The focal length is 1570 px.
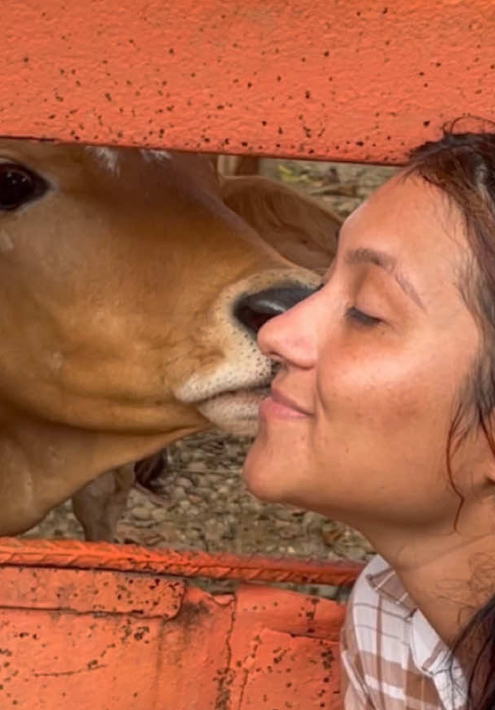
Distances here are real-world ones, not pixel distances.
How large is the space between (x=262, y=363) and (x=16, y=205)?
51 centimetres

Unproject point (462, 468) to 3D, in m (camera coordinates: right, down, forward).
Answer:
(0.21, 0.11, 1.52)

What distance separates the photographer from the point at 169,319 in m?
2.27

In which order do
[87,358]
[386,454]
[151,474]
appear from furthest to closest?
[151,474] → [87,358] → [386,454]

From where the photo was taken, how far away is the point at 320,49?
172 centimetres

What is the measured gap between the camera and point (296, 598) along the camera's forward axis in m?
1.99

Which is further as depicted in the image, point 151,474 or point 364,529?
point 151,474

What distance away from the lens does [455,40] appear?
177 centimetres

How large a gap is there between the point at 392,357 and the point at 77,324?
37.6 inches

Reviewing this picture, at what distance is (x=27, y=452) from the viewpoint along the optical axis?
8.73 ft

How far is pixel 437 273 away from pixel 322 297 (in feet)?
0.43

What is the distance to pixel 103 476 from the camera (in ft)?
11.0

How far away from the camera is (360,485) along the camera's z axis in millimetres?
1544

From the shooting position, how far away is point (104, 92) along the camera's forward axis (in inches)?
65.7

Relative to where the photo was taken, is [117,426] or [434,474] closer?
[434,474]

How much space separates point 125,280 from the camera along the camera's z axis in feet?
7.53

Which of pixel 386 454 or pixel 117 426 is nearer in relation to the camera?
pixel 386 454

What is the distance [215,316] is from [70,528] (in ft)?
6.58

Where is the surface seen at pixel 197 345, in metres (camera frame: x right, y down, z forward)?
(-0.07, -0.01, 2.24)

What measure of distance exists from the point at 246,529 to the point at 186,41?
8.79 feet

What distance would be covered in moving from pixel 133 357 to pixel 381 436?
0.87 m

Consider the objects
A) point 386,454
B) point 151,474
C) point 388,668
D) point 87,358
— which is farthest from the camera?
point 151,474

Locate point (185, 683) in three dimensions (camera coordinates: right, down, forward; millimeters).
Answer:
(-80, 421, 1996)
